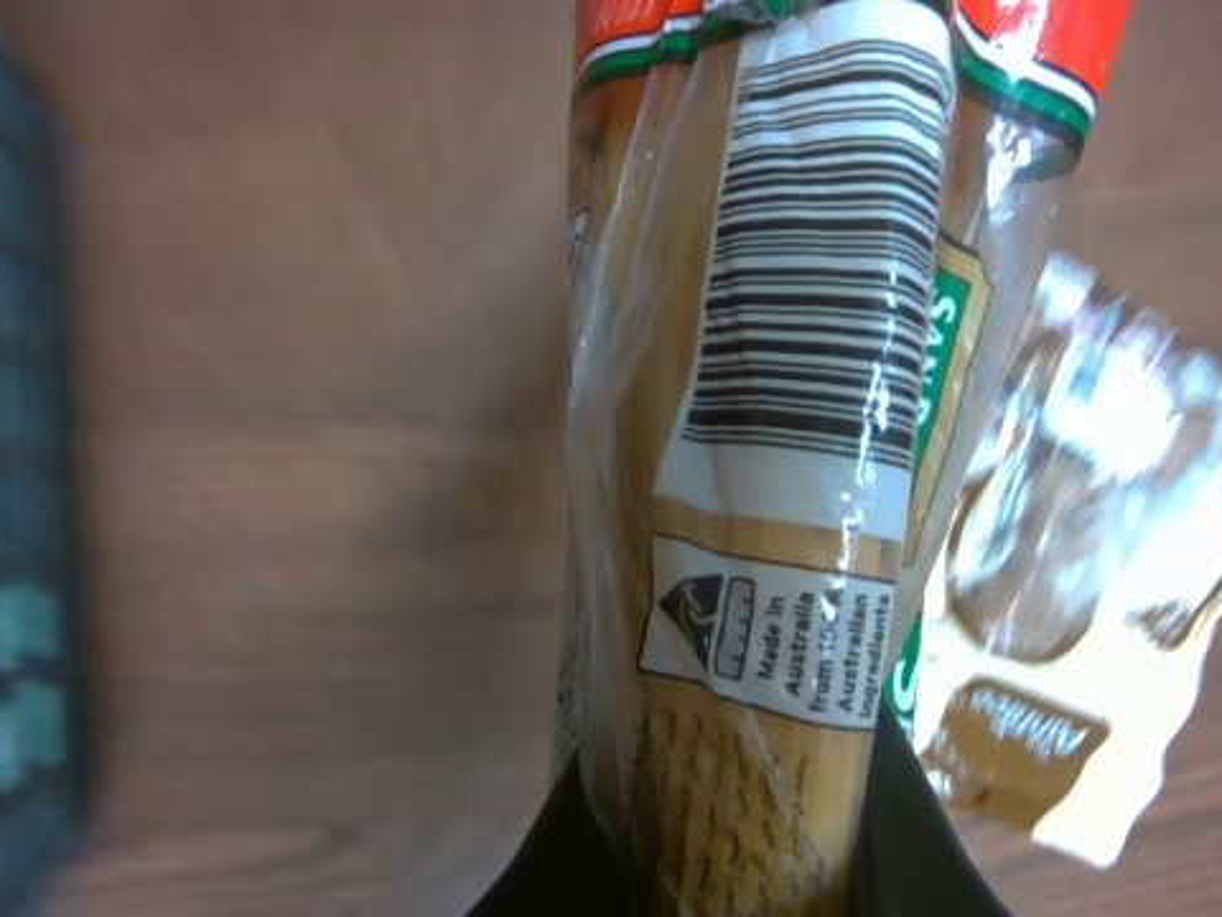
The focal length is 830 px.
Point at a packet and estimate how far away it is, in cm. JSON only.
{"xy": [1151, 457], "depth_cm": 35.3}
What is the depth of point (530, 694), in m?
0.352
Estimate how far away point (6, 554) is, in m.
0.273
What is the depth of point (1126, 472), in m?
0.353
